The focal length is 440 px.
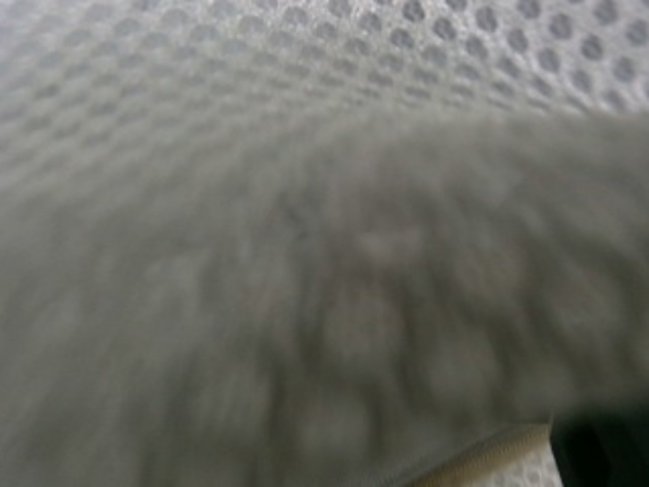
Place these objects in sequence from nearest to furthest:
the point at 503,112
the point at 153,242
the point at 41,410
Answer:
1. the point at 41,410
2. the point at 153,242
3. the point at 503,112

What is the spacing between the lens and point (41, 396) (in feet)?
0.319

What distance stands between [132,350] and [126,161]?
58mm

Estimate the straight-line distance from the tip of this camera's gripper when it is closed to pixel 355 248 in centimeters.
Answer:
1.4

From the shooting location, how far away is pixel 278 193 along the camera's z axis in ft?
0.443

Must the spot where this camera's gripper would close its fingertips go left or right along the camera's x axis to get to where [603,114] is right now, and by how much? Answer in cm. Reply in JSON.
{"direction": "right", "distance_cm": 8.6}

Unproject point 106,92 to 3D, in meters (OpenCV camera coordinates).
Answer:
(-0.067, -0.047, 0.141)

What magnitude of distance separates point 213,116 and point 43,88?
50 mm

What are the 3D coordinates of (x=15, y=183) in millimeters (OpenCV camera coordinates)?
(-83, -16, 123)

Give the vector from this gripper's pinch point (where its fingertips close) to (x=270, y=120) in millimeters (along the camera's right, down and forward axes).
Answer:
(-35, -48, 33)

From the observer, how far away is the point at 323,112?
14.9 cm

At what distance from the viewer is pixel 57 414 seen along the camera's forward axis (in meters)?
0.095

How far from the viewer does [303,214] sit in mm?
130

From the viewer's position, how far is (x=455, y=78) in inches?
6.03

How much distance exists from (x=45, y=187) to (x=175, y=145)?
0.036m

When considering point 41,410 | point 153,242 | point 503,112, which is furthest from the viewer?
point 503,112

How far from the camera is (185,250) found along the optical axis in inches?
4.82

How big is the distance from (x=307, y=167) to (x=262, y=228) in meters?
0.026

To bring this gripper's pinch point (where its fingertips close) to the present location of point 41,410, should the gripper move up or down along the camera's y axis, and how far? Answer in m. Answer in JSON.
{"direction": "down", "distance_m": 0.027}

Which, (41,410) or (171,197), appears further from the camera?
(171,197)

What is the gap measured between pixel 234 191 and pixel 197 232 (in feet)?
0.056

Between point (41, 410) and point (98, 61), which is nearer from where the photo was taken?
point (41, 410)

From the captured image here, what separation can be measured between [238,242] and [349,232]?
0.103 feet

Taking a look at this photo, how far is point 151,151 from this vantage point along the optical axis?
0.135 meters

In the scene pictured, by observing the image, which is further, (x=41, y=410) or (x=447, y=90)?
(x=447, y=90)

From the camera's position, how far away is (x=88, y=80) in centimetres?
14.0

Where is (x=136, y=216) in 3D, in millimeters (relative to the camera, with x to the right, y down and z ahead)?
(-52, -8, 126)
